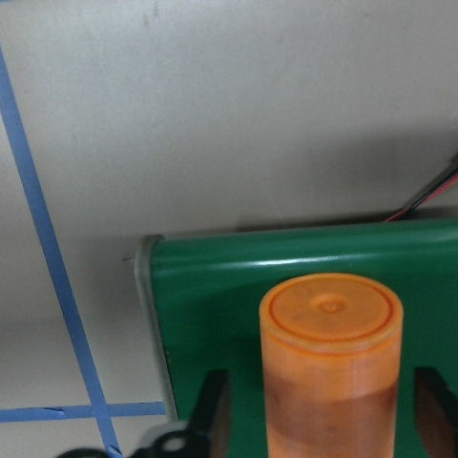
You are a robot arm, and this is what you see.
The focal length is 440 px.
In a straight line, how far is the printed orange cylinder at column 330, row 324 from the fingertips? approximately 4 cm
